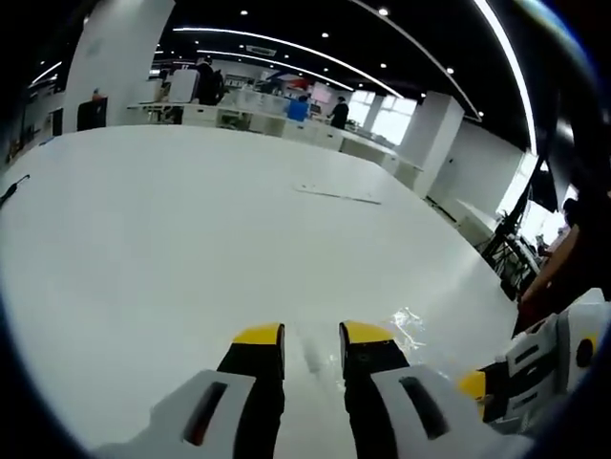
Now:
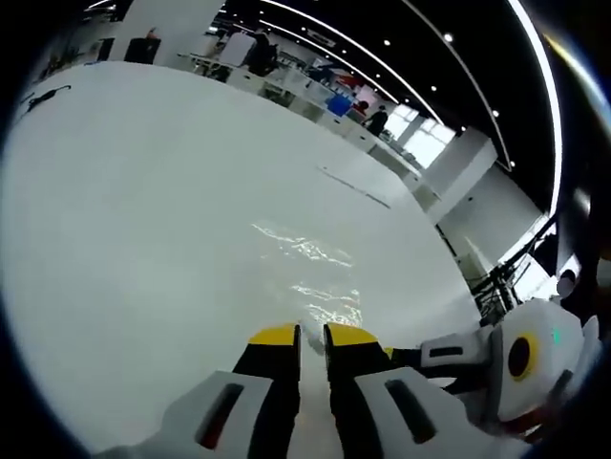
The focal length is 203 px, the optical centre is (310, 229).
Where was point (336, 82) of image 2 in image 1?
[287, 88]
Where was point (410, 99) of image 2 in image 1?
[363, 83]
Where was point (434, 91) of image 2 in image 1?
[385, 68]
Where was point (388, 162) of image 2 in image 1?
[361, 152]
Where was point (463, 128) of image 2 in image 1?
[423, 95]
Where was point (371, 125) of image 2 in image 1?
[334, 120]
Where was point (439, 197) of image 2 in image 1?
[420, 169]
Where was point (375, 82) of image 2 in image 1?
[325, 77]
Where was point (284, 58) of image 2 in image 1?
[232, 80]
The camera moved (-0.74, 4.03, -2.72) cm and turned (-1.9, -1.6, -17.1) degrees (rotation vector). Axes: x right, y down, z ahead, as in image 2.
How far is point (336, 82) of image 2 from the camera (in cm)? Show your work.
In image 1: (287, 88)
Lens distortion: too large to triangulate
Depth ≈ 456.5 cm
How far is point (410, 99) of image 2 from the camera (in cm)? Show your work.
In image 1: (363, 83)
Lens distortion: too large to triangulate
Depth ≈ 472.9 cm
